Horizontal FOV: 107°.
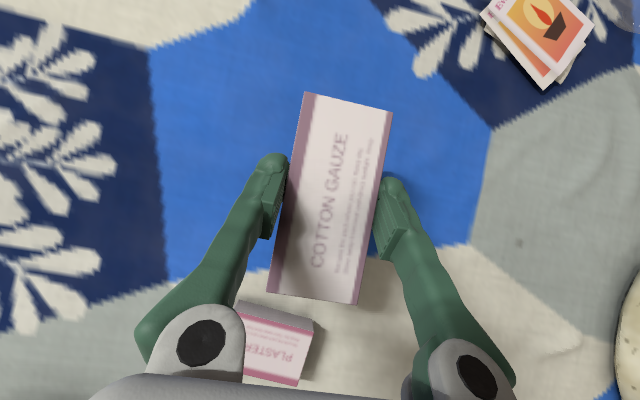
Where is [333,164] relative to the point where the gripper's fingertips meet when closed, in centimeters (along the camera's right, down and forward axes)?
(0.1, -1.2, -1.1)

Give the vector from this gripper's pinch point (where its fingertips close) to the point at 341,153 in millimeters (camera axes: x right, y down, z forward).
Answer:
(5, -18, -11)

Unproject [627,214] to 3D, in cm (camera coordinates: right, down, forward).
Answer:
(29.2, 1.4, 22.7)

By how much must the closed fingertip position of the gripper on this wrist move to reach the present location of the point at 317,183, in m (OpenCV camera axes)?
(-0.007, -0.003, -0.012)

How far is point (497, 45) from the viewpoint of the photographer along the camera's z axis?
0.701ft

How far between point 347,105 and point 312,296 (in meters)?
0.101

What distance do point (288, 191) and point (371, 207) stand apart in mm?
44

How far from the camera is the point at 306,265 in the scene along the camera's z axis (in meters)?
0.123

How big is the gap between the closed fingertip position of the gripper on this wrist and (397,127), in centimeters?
10.6

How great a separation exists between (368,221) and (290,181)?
0.046 meters

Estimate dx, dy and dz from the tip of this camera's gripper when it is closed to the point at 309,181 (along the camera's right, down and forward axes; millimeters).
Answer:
(-11, -4, -13)

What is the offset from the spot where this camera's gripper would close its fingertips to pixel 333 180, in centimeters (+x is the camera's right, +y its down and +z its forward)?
(0.1, -0.4, -1.1)

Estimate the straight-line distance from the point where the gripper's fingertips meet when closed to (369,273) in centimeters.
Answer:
10.0

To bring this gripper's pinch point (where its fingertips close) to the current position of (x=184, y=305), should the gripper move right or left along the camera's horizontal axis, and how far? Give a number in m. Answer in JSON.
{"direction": "left", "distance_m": 0.039}

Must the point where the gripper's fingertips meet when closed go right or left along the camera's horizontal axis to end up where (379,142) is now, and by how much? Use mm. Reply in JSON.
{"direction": "right", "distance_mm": 26}

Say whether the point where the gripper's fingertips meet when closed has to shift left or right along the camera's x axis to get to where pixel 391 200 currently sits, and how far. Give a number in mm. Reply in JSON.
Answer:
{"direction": "right", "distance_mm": 30}

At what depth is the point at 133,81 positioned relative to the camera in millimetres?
181

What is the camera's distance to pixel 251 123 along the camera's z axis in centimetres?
19.1

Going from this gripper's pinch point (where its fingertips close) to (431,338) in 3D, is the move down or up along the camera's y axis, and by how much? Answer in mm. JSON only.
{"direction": "down", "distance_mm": 47}

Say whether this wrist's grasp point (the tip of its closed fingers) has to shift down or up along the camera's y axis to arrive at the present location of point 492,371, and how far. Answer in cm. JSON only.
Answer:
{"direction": "down", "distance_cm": 4.8}
